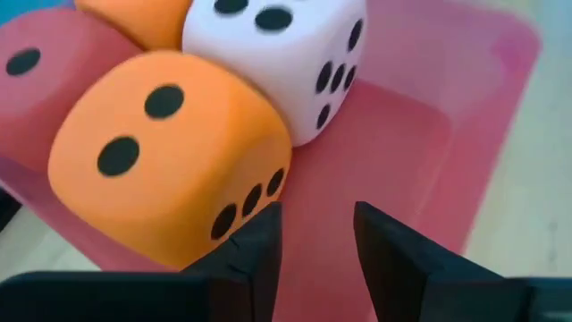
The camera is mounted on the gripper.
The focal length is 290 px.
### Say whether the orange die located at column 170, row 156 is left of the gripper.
Yes

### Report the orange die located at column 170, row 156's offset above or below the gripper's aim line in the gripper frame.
It's 22 mm up.

